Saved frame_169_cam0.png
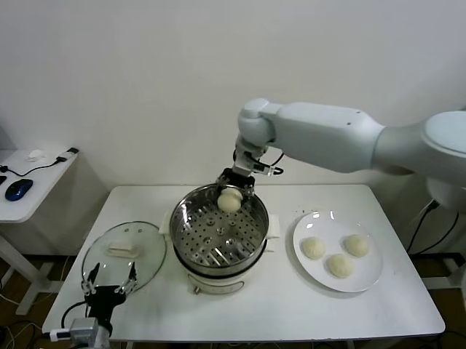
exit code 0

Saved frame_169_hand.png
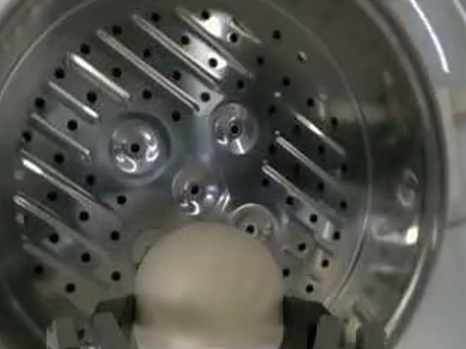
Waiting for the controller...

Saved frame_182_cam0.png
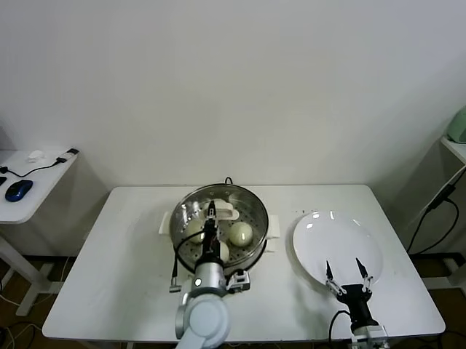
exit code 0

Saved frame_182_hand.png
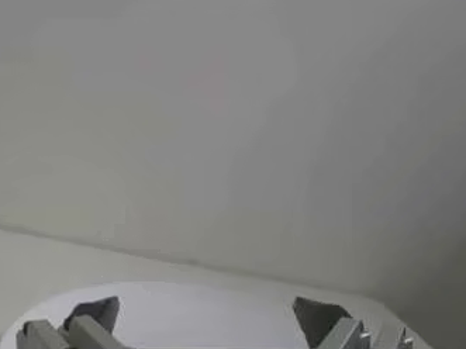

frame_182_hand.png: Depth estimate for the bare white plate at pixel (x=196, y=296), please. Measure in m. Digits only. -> 0.458
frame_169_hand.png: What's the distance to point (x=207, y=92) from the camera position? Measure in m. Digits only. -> 0.322
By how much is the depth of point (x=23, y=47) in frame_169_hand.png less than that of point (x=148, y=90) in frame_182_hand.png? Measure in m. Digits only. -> 0.349
